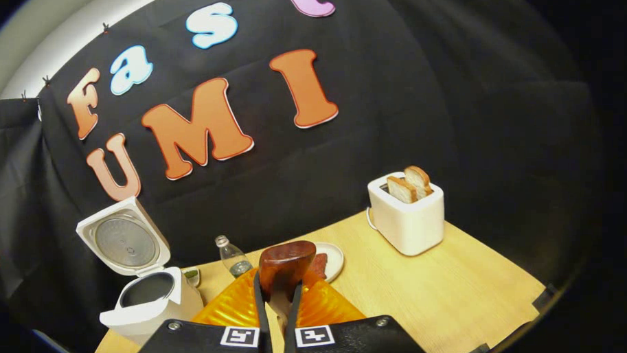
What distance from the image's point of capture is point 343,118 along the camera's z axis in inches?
28.75

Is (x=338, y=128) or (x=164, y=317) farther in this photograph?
(x=338, y=128)

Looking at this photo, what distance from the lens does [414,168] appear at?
0.447 meters

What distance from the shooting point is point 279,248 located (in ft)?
0.376

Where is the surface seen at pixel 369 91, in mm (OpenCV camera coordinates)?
(211, -335, 720)

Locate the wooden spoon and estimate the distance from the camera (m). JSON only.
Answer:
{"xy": [286, 264], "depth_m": 0.104}

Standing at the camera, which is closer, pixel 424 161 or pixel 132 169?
pixel 132 169

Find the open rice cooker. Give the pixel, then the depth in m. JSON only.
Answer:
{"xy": [149, 305], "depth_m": 0.262}

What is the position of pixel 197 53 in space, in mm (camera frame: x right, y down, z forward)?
(-379, -485, 572)

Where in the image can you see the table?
[451, 301]

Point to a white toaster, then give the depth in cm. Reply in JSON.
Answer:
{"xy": [406, 215], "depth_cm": 40.5}

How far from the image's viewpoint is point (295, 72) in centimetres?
66.0

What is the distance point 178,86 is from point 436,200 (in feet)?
2.719

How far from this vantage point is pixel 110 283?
0.625m

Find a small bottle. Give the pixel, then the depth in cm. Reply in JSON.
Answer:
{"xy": [231, 257], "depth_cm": 44.7}

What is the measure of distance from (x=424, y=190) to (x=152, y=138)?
2.758 feet

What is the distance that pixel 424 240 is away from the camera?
1.382ft

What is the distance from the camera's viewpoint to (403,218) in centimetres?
41.3

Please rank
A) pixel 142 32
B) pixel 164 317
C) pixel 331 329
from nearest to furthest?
1. pixel 331 329
2. pixel 164 317
3. pixel 142 32

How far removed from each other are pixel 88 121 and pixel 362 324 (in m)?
1.127

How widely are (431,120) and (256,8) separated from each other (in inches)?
32.46

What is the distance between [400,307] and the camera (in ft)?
1.060
